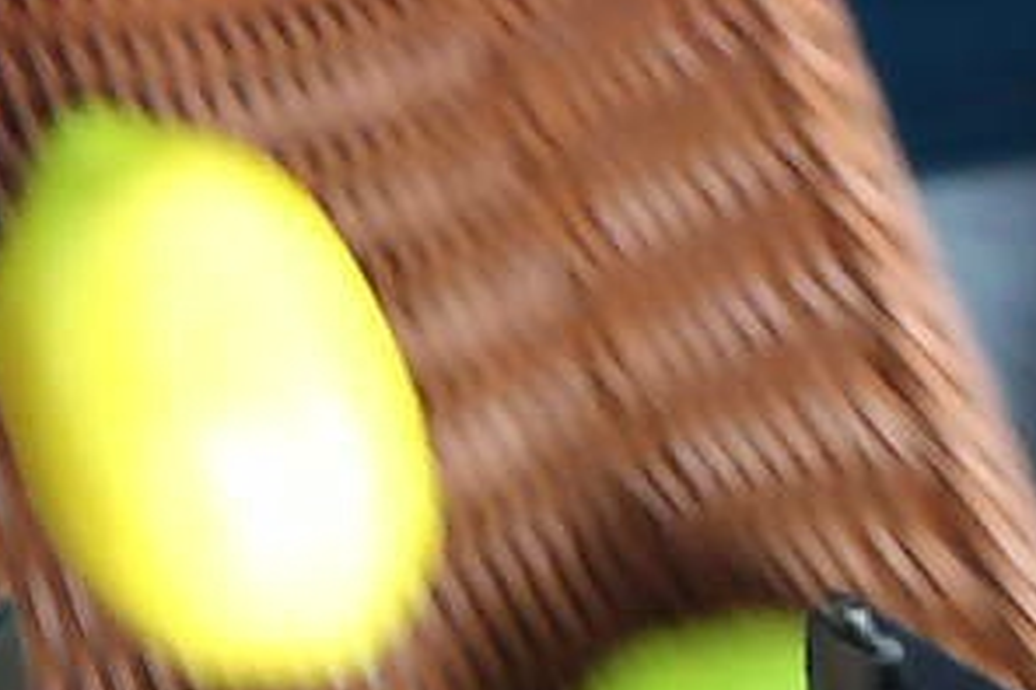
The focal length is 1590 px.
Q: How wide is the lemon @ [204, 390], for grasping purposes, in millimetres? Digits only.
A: 52
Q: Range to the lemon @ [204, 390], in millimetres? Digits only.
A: 199
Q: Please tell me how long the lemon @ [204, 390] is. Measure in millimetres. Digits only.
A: 82
